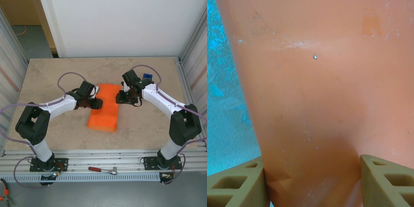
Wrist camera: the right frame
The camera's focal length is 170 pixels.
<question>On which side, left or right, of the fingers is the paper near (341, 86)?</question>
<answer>Right.</answer>
